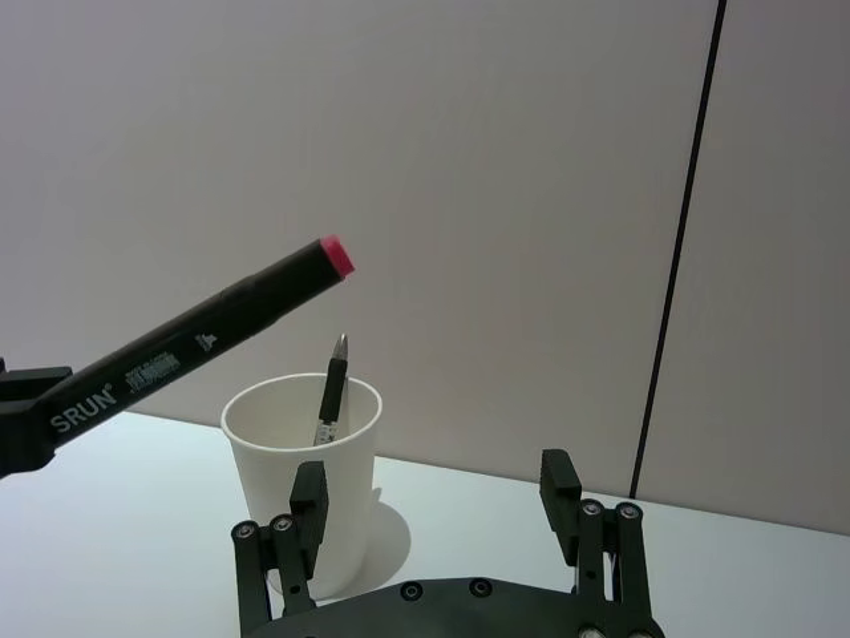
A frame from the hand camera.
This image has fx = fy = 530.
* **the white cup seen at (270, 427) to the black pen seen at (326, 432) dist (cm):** 3.7
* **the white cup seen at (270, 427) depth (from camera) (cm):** 32.7
